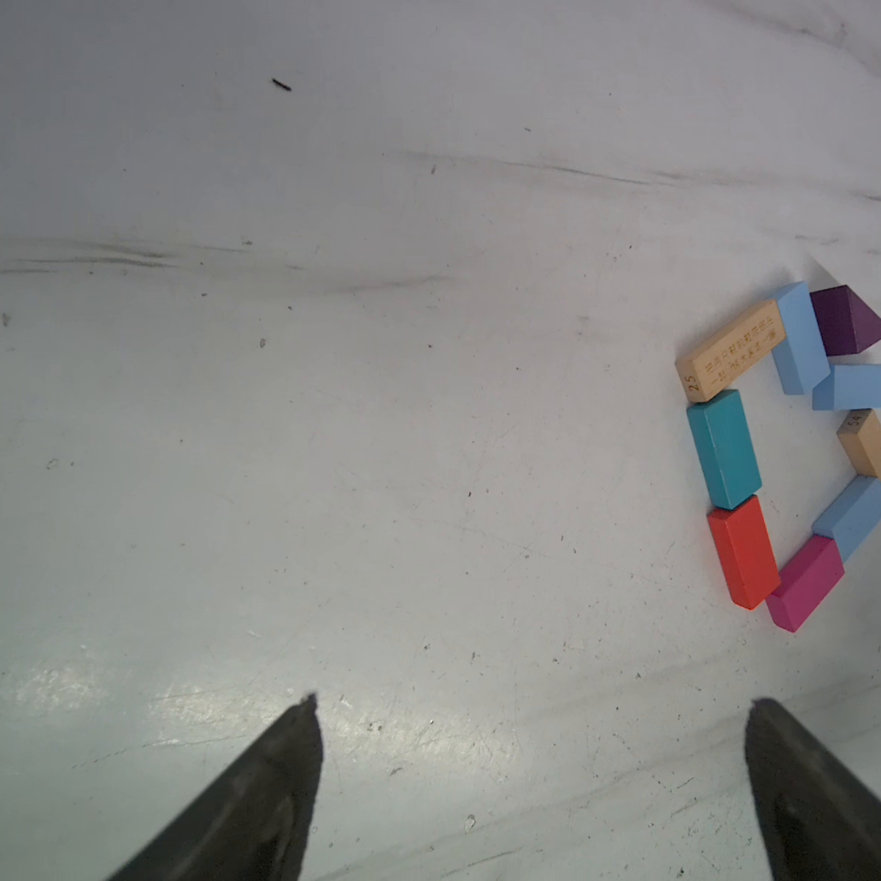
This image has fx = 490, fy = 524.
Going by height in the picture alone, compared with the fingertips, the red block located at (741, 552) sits higher.
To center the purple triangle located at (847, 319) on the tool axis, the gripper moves 21 cm to the right and 1 cm up.
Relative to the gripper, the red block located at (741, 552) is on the right.
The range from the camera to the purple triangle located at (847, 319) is 31 cm.
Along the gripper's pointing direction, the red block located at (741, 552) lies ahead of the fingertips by 17 cm.
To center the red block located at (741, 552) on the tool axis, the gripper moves 14 cm to the right and 10 cm down.
